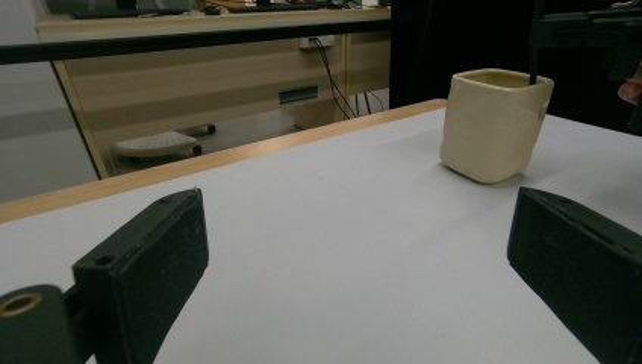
(1) From where this photo was taken, how far away is the spot at (288, 15)?
Solution: 134.0 centimeters
(2) Depth-wise, which is further back, the spot at (68, 275) or the spot at (533, 99)?
Solution: the spot at (533, 99)
(3) Is the spot at (511, 301) further back in the scene than the spot at (177, 234)?
Solution: yes
(4) Figure out whether the spot at (539, 238) or the spot at (206, 25) is nearer the camera.
Solution: the spot at (539, 238)
